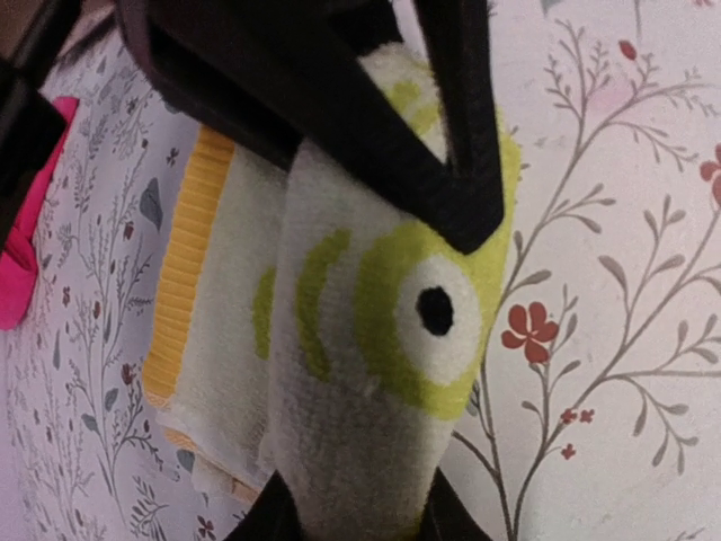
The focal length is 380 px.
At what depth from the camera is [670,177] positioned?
0.255 feet

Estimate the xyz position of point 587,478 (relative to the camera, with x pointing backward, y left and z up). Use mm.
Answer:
(-77, -60, -55)

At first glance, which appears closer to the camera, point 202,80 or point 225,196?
point 202,80

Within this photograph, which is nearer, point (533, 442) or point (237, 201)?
point (533, 442)

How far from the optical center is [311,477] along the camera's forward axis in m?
0.062

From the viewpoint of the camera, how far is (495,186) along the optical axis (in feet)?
0.254

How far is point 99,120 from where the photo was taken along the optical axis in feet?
0.795

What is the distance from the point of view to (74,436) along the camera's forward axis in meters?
0.198

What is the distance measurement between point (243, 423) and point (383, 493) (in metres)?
0.062

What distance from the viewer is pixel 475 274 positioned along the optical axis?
3.02 inches

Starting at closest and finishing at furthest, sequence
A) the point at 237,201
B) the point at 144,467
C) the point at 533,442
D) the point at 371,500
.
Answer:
the point at 371,500 < the point at 533,442 < the point at 237,201 < the point at 144,467

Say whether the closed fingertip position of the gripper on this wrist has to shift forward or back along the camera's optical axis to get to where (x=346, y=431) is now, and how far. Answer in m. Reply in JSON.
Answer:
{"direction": "back", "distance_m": 0.032}

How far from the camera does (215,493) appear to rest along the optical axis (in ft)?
0.430

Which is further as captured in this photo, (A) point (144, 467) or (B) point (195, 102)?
(A) point (144, 467)

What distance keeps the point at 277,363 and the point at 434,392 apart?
0.028 m

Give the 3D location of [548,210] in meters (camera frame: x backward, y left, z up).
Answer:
(-0.093, -0.051, 0.015)

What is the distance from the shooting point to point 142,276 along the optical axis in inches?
6.76

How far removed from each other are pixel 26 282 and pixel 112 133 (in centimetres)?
16.9

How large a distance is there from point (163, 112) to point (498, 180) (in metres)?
0.193

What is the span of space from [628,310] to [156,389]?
150mm

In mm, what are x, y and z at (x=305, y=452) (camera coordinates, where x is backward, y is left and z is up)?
(-62, 9, -33)

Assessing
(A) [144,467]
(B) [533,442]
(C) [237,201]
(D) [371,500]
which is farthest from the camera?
(A) [144,467]

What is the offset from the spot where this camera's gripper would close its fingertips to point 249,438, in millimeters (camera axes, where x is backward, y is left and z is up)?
(-13, 33, -2)

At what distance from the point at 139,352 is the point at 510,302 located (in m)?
0.167

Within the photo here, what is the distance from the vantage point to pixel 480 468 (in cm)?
9.1

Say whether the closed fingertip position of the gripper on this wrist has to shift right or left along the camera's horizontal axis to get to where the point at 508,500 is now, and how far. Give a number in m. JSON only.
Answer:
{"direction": "right", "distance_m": 0.041}

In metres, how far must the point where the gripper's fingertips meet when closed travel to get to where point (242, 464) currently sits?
0.041
